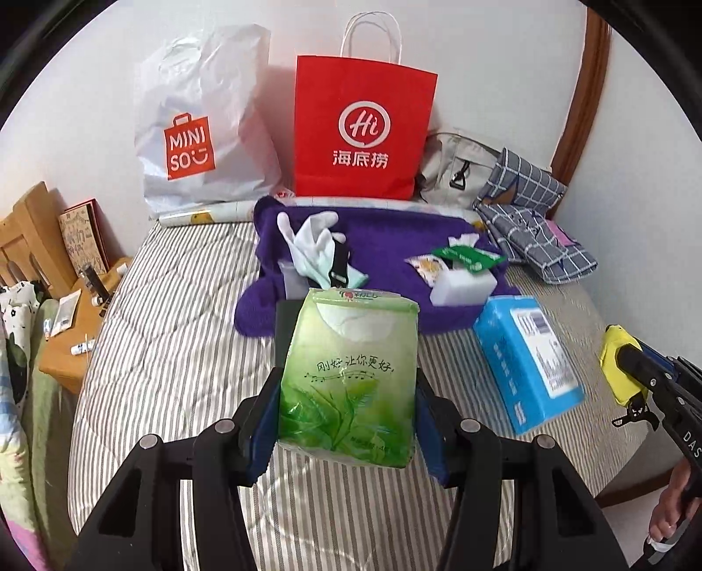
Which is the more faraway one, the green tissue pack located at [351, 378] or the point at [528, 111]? The point at [528, 111]
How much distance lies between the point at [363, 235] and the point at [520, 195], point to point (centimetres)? 36 cm
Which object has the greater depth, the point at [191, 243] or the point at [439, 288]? The point at [191, 243]
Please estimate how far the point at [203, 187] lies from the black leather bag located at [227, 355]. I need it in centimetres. No black leather bag in this image
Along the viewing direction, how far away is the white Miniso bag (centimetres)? 28 cm
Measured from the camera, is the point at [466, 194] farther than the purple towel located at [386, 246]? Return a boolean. True
